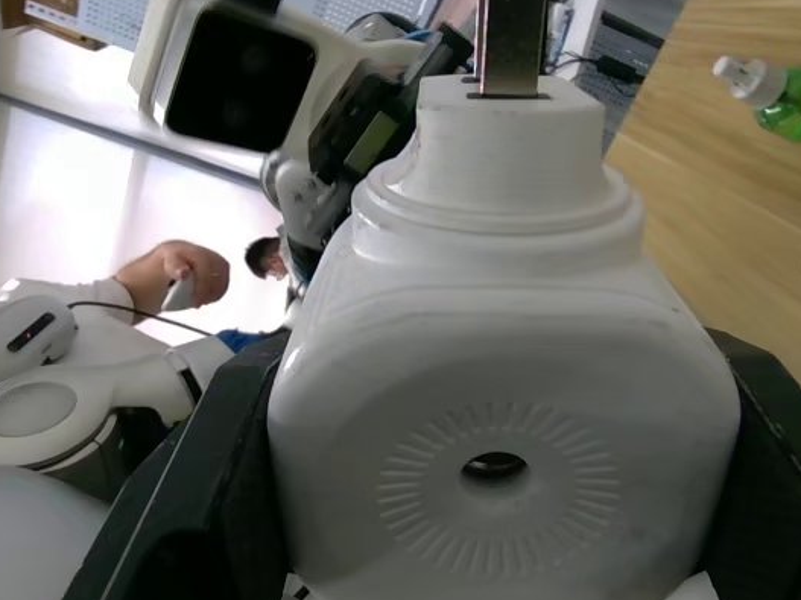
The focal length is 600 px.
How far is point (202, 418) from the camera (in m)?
0.070
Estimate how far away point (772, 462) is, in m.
0.064
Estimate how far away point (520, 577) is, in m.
0.079
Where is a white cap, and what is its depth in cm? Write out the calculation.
Pixel: (757, 82)
Opposite edges: (714, 70), (783, 92)
Apparent size = √((783 − 714)² + (92 − 70)²) = 72 px
Physical size ≈ 4.6 cm
Depth = focal length × physical size / apparent size = 600 × 4.6 / 72 = 38.3 cm
